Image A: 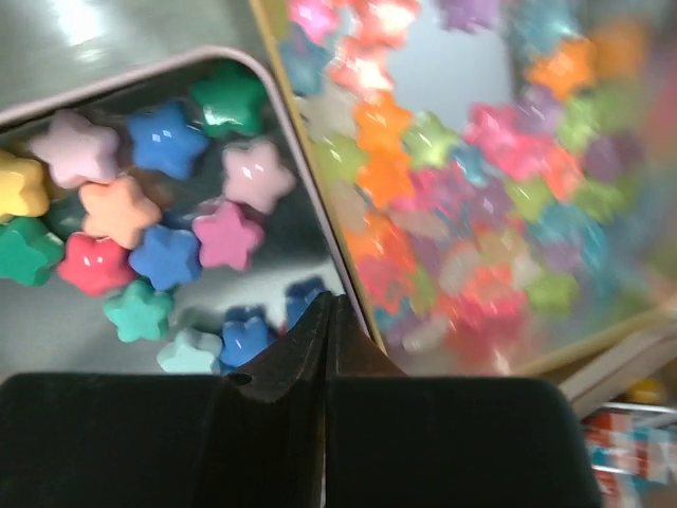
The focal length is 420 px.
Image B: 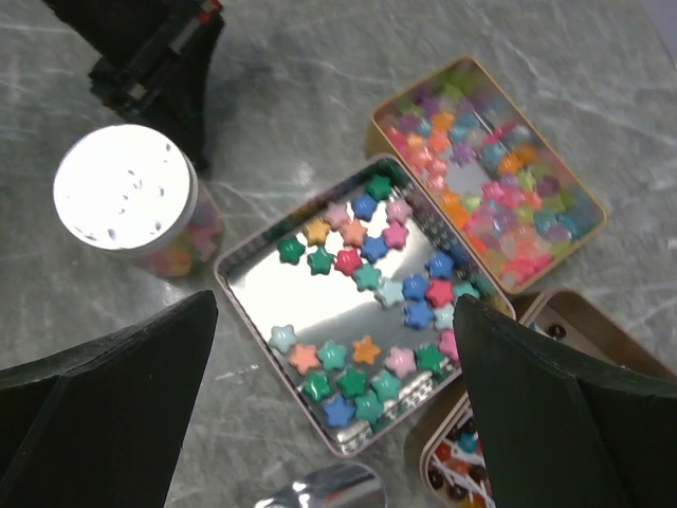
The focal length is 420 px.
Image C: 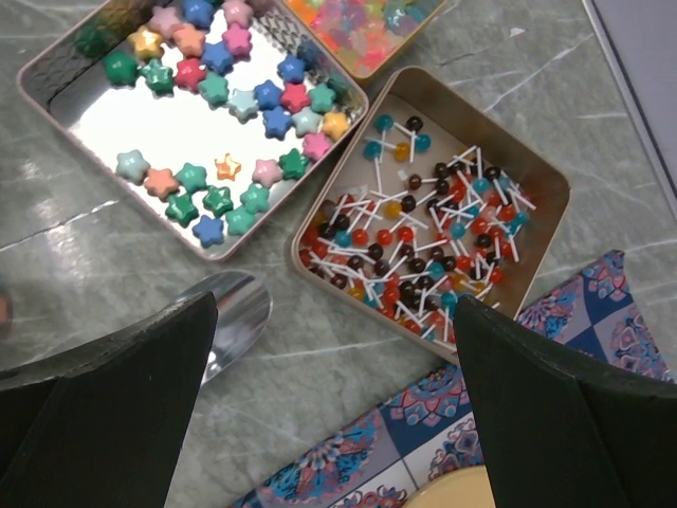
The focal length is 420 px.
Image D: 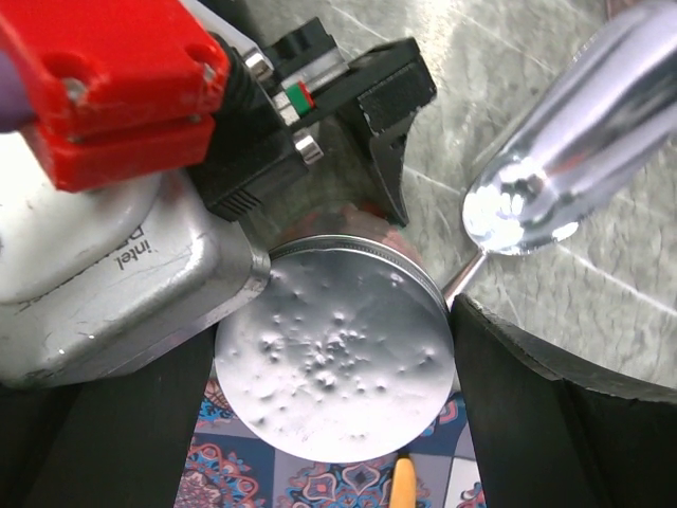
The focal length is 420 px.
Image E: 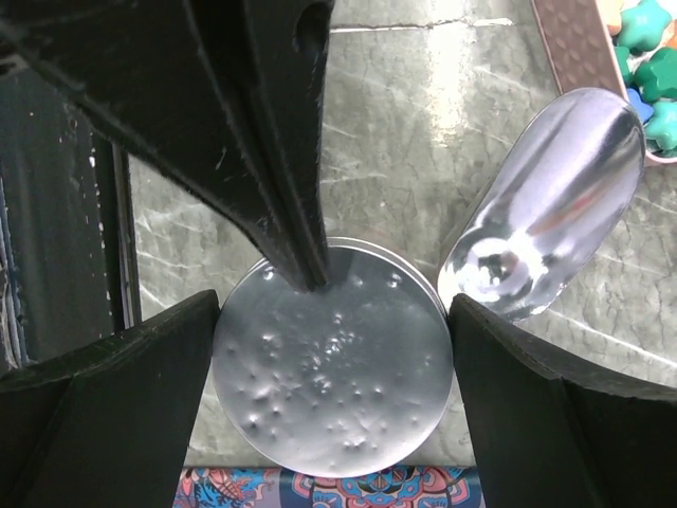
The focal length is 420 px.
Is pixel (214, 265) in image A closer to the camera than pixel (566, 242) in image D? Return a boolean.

true

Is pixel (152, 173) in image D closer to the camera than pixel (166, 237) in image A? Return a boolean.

true

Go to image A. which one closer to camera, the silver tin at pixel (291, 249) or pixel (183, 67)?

pixel (183, 67)

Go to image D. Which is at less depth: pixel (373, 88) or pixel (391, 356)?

pixel (373, 88)

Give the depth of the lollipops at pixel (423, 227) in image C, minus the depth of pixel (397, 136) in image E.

5.6in

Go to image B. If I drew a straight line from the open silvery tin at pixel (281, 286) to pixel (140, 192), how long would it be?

5.3in

